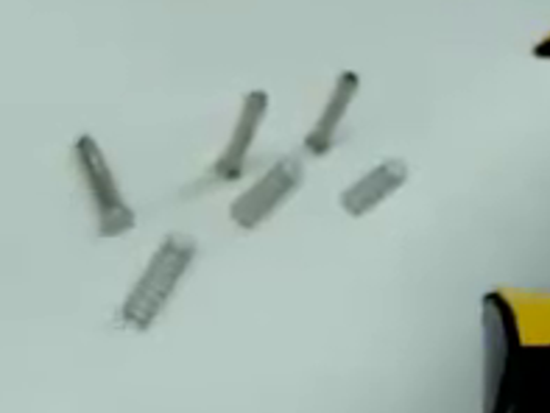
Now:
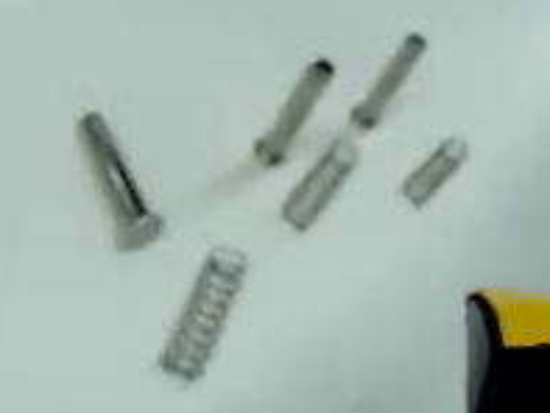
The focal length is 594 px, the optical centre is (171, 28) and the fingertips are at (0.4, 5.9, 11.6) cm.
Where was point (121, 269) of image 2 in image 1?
[96, 255]
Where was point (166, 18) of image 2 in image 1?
[154, 64]
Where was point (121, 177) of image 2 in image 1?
[103, 182]
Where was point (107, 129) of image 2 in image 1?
[96, 149]
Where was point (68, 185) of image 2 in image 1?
[62, 190]
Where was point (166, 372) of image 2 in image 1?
[122, 324]
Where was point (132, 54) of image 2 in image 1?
[123, 94]
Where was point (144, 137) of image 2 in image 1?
[127, 155]
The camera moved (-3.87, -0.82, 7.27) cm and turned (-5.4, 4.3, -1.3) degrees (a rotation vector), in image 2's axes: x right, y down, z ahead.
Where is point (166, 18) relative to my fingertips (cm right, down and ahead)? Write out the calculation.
Same point in image 1: (154, 64)
Lens distortion: small
Without the rotation = (154, 64) rotated by (5.4, -4.3, 1.3) degrees = (109, 7)
Shift in x = 109 - 166 = -57 px
Pixels from centre = 109 - 171 = -62 px
Depth = (focal length * move right - pixels from centre * move ahead) / shift = (594 * (-3.87) - (-62) * 7.27) / (-57) = (-2298.78 - (-450.74)) / (-57) = -1848.04 / (-57) = 32.4 cm
Right of the camera = (x - centre x) * depth / focal length = (166 - 171) * 32.4 / 594 = -0.3 cm
Down from the camera = (y - centre y) * depth / focal length = (18 - 28) * 32.4 / 594 = -0.5 cm
Offset = (right, down, depth) - fingertips = (-0.3, -0.5, 32.4) - (0.4, 5.9, 11.6) = (-0.7, -6.4, 20.8) cm
Between the fingers? no
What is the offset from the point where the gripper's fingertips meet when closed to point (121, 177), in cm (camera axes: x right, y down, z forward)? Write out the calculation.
Same point in image 1: (103, 182)
Lens distortion: small
Without the rotation = (103, 182) rotated by (5.4, -4.3, 1.3) degrees = (56, 123)
Shift in x = 56 - 121 = -65 px
Pixels from centre = 56 - 171 = -115 px
Depth = (focal length * move right - pixels from centre * move ahead) / shift = (594 * (-3.87) - (-115) * 7.27) / (-65) = (-2298.78 - (-836.05)) / (-65) = -1462.73 / (-65) = 22.5 cm
Right of the camera ≈ -2.0 cm
Down from the camera ≈ 5.8 cm
Offset = (right, down, depth) - fingertips = (-2.0, 5.8, 22.5) - (0.4, 5.9, 11.6) = (-2.4, -0.1, 10.9) cm
Between the fingers? no
